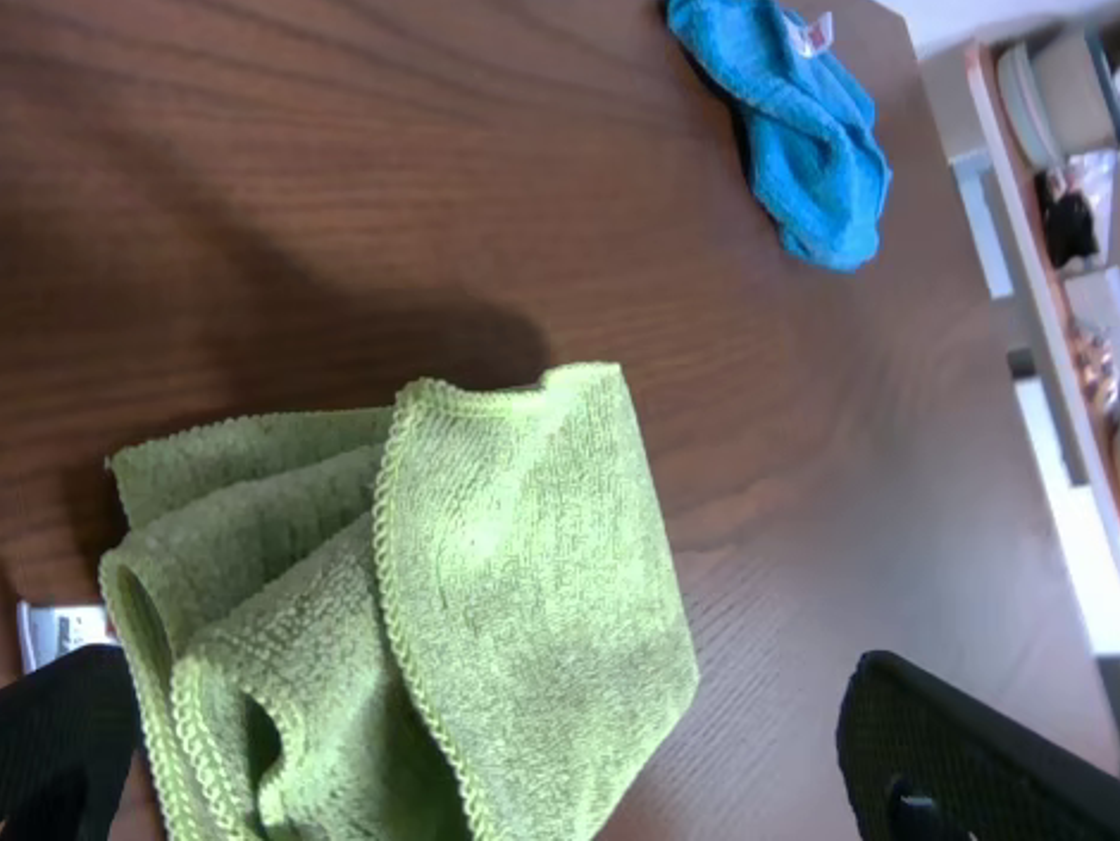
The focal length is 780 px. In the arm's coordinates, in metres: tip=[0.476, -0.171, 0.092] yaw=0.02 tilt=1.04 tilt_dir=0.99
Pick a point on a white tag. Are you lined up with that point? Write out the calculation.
White tag: pixel (811, 39)
Going straight down, the gripper lands at: (265, 684)
Gap right in the picture ≈ 0.291 m
Gap up in the picture ≈ 0.337 m
Picture right, in the arm's axes = (cos(yaw), sin(yaw)) = (cos(0.02), sin(0.02)) = (1.000, 0.020)
Picture up, in the arm's axes = (-sin(yaw), cos(yaw)) = (-0.020, 1.000)
Move = gap right · picture right + gap up · picture up = 0.291 · (1.000, 0.020) + 0.337 · (-0.020, 1.000) = (0.284, 0.343) m
Target = tip + move = (0.476, -0.171) + (0.284, 0.343) = (0.760, 0.172) m
Length of the move = √(0.284² + 0.343²) = 0.445 m
Lined up (within 0.02 m)? 0.445 ≥ 0.02, so no
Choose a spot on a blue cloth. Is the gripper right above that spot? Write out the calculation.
Blue cloth: pixel (820, 175)
Going straight down, the gripper lands at: (265, 684)
Gap right in the picture ≈ 0.307 m
Gap up in the picture ≈ 0.263 m
Picture right, in the arm's axes = (cos(yaw), sin(yaw)) = (cos(0.02), sin(0.02)) = (1.000, 0.020)
Picture up, in the arm's axes = (-sin(yaw), cos(yaw)) = (-0.020, 1.000)
Move = gap right · picture right + gap up · picture up = 0.307 · (1.000, 0.020) + 0.263 · (-0.020, 1.000) = (0.302, 0.269) m
Target = tip + move = (0.476, -0.171) + (0.302, 0.269) = (0.778, 0.098) m
Length of the move = √(0.302² + 0.269²) = 0.404 m
Lined up (within 0.02 m)? 0.404 ≥ 0.02, so no
